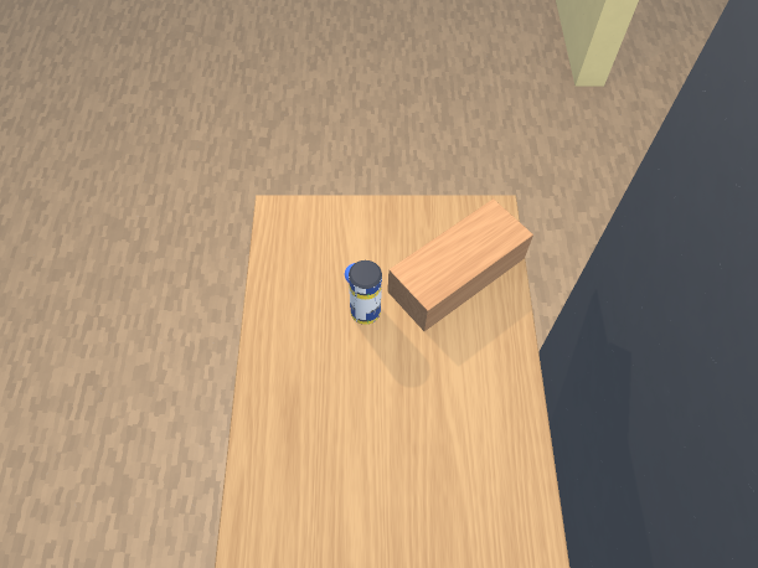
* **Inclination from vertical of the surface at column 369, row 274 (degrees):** 90 degrees
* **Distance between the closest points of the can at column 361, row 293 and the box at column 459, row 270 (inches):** 1.2 inches
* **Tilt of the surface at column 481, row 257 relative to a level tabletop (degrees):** 0 degrees
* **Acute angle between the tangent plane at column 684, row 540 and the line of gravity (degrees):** 0 degrees
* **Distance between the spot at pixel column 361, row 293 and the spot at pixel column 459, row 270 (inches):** 7.1 inches
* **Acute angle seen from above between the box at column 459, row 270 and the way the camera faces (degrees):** 50 degrees
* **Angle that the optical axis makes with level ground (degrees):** 60 degrees
